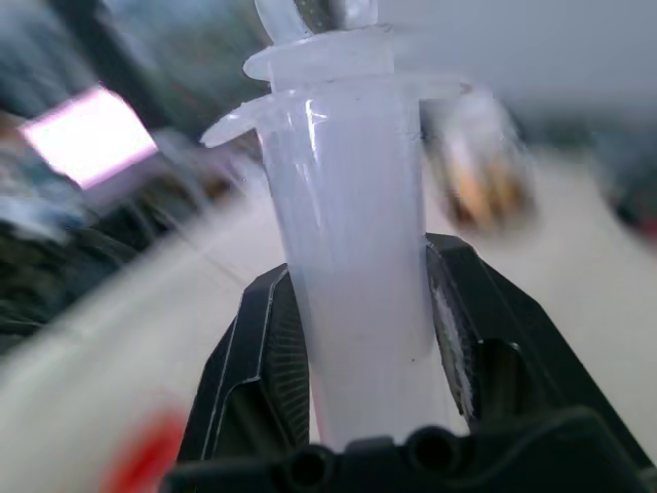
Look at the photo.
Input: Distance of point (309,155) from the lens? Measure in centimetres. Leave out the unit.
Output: 8.3
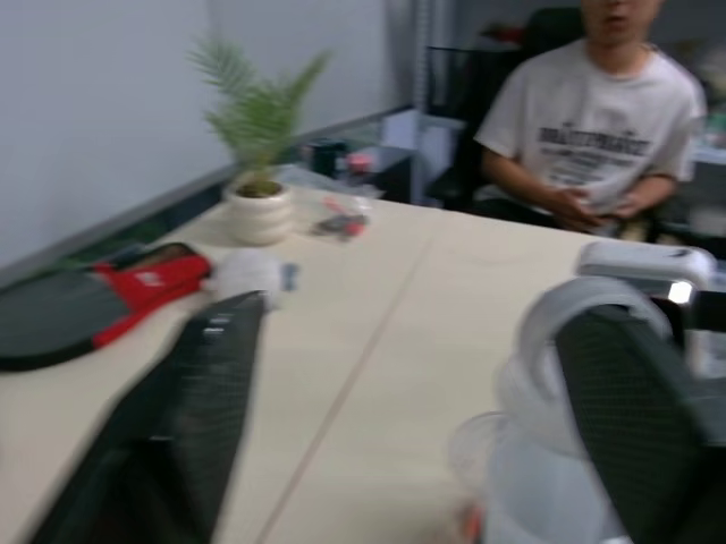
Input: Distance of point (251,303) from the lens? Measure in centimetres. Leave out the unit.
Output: 9.3
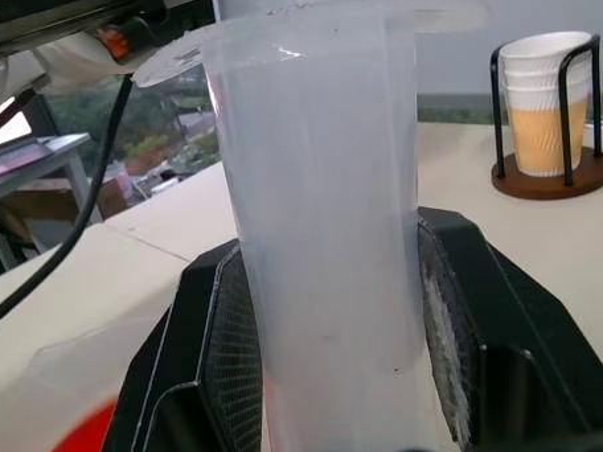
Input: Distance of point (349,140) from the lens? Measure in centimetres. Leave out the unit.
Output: 8.4
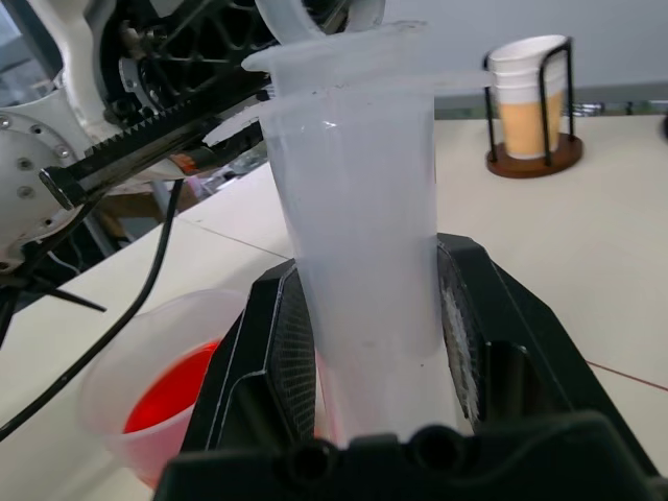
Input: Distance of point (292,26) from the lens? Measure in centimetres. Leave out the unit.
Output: 7.8
